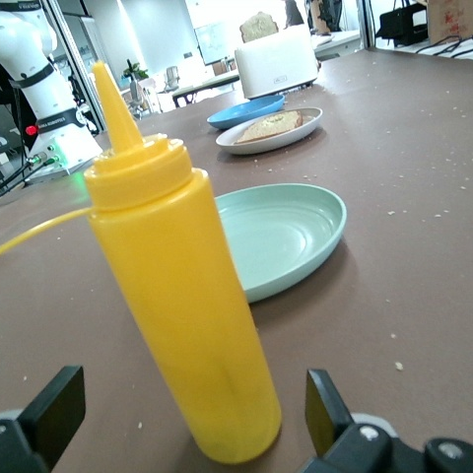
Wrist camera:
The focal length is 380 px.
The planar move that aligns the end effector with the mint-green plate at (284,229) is 0.07 metres right and 0.04 metres up.
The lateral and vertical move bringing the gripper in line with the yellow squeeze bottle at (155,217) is 0.01 metres left and 0.07 metres up.
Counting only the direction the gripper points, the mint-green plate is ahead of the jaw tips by 0.21 metres.
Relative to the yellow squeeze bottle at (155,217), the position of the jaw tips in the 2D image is lower.
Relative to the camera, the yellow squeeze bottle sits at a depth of 0.12 metres.
